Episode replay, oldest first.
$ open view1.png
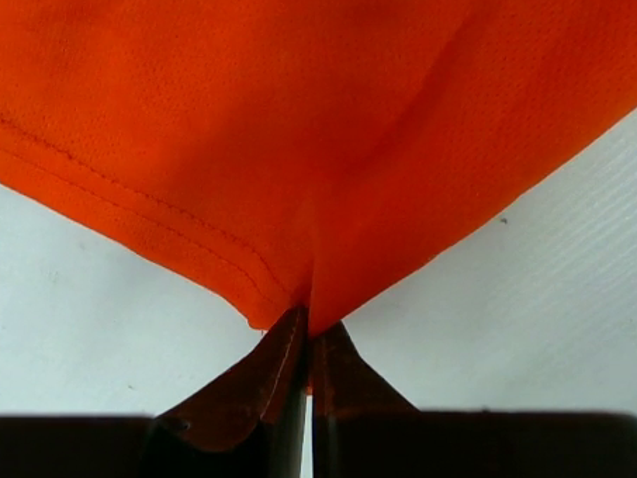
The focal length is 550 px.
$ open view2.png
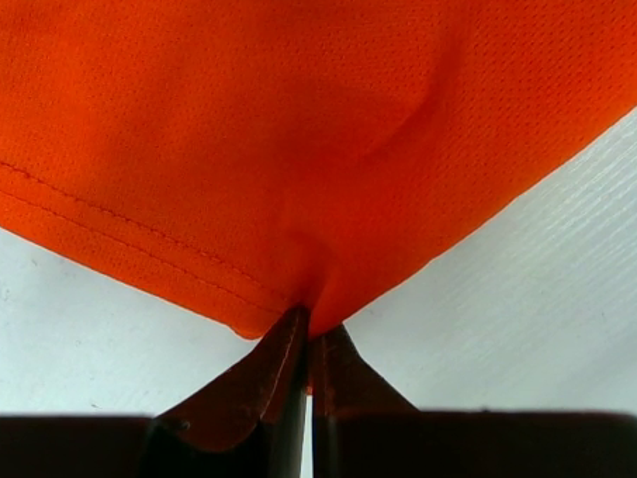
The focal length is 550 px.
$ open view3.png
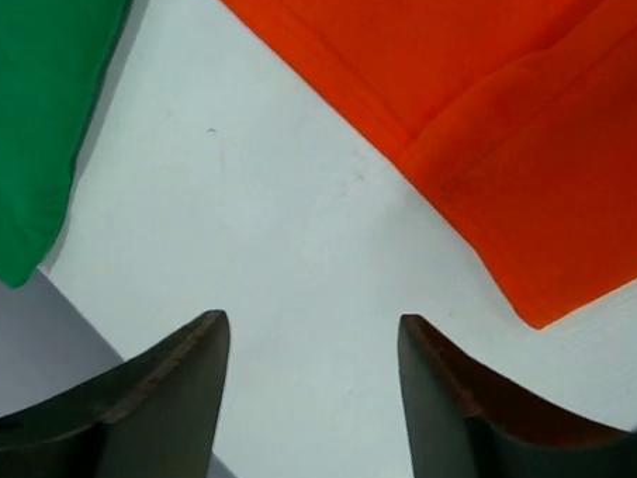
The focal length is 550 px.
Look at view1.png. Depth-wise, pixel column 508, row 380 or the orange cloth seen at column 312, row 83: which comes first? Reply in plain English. It's the orange cloth seen at column 312, row 83.
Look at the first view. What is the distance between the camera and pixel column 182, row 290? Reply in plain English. Pixel column 182, row 290 sits about 6.5 in away.
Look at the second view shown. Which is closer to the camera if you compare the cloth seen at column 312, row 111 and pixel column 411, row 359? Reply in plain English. That's the cloth seen at column 312, row 111.
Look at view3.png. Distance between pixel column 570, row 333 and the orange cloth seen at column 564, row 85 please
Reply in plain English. About 4.3 in, straight-line.
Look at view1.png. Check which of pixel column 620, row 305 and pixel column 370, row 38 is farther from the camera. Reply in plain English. Pixel column 620, row 305 is further.
